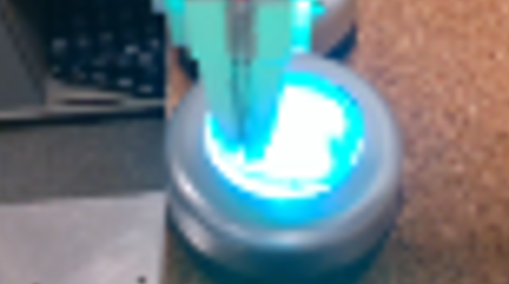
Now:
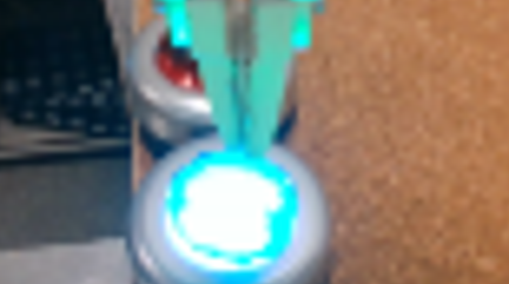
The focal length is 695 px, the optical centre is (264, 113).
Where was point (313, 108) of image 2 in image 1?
[377, 32]
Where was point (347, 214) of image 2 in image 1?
[415, 147]
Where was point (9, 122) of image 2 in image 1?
[58, 81]
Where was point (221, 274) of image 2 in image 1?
[272, 204]
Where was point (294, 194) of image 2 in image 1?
[360, 118]
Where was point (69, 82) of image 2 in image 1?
[116, 42]
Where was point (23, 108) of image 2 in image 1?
[71, 68]
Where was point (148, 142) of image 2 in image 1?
[190, 65]
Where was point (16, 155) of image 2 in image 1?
[64, 114]
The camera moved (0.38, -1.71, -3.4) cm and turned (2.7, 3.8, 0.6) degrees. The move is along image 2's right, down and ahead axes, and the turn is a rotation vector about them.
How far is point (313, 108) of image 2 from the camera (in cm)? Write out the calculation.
Same point in image 1: (377, 32)
Lens distortion: small
Corrected for the turn = (377, 32) rotated by (-2.7, -3.8, -0.6) degrees = (329, 65)
Disparity in y = 65 - 108 = -43 px
Pixels from centre = 65 - 113 = -48 px
Depth = (focal length * move down - pixels from centre * move ahead) / disparity = (695 * (-1.71) - (-48) * (-3.4)) / (-43) = (-1188.45 - 163.2) / (-43) = -1351.65 / (-43) = 31.4 cm
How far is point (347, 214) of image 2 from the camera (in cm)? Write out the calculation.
Same point in image 1: (415, 147)
Lens distortion: small
Corrected for the turn = (415, 147) rotated by (-2.7, -3.8, -0.6) degrees = (368, 178)
Disparity in y = 178 - 214 = -36 px
Pixels from centre = 178 - 113 = 65 px
Depth = (focal length * move down - pixels from centre * move ahead) / disparity = (695 * (-1.71) - 65 * (-3.4)) / (-36) = (-1188.45 - (-221)) / (-36) = -967.45 / (-36) = 26.9 cm
